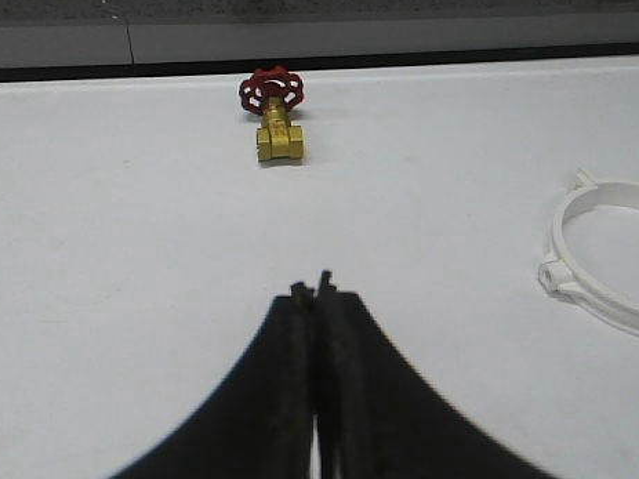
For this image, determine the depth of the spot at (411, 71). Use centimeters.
61.3 cm
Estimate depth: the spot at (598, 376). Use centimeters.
38.9 cm
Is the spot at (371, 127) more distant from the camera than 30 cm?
Yep
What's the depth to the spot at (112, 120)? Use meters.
0.538 m
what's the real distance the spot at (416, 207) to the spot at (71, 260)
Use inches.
9.3 in
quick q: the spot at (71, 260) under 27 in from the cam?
Yep
